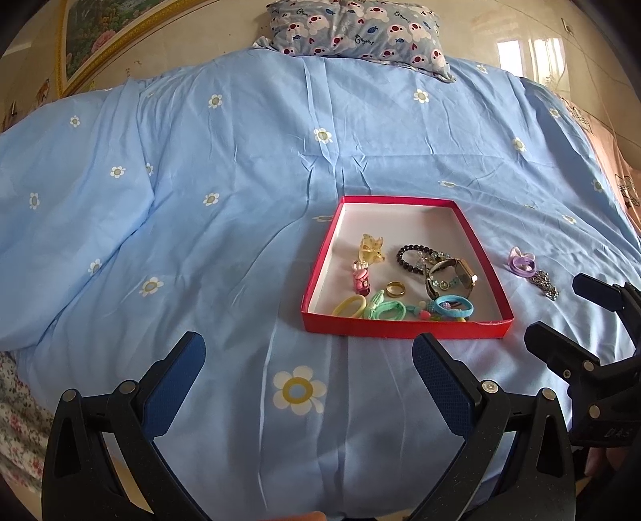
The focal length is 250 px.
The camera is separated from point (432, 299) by 9.6in.
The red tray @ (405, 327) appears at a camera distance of 7.9in.
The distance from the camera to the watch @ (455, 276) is 10.6in.
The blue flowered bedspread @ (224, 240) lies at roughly 17.0in from the camera.
